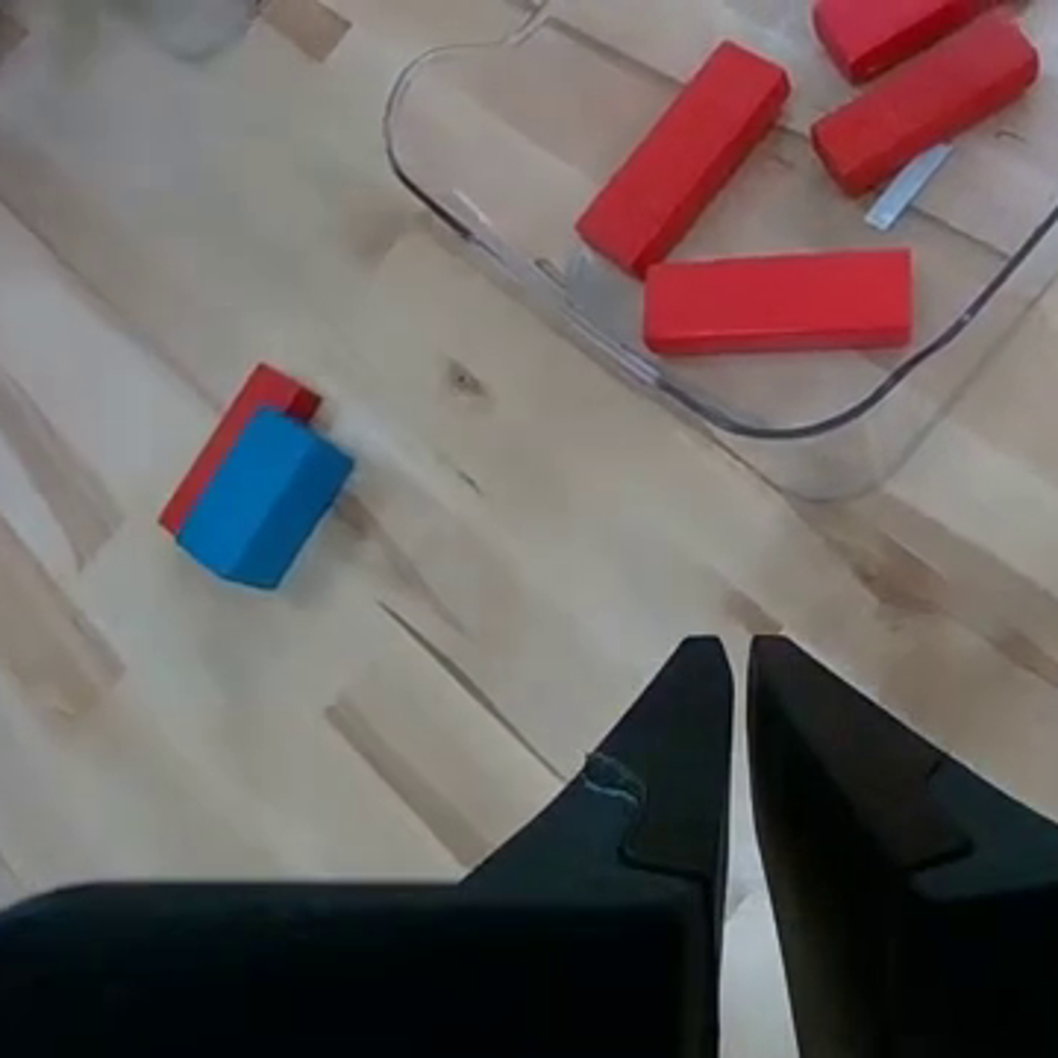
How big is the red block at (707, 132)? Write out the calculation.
Physical size ≈ 9.1 cm
Opposite edges: (607, 256), (766, 60)
Size in pixels = √((766 - 607)² + (256 - 60)²) = 252 px
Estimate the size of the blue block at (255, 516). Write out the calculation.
Physical size ≈ 6.1 cm
Opposite edges: (218, 575), (310, 431)
Size in pixels = √((310 - 218)² + (575 - 431)²) = 171 px
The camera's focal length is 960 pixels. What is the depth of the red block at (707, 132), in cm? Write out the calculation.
Depth = focal length × physical size / size in pixels = 960 × 9.1 / 252 = 34.7 cm
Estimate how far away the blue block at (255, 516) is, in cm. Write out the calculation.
Depth = focal length × physical size / size in pixels = 960 × 6.1 / 171 = 34.2 cm
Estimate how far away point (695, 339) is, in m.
0.33
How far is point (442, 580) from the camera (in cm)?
34.8
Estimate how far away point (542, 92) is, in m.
0.39
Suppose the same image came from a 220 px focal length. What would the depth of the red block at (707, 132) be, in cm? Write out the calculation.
Depth = focal length × physical size / size in pixels = 220 × 9.1 / 252 = 7.9 cm
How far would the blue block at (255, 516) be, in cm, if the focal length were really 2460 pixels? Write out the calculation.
Depth = focal length × physical size / size in pixels = 2460 × 6.1 / 171 = 87.8 cm
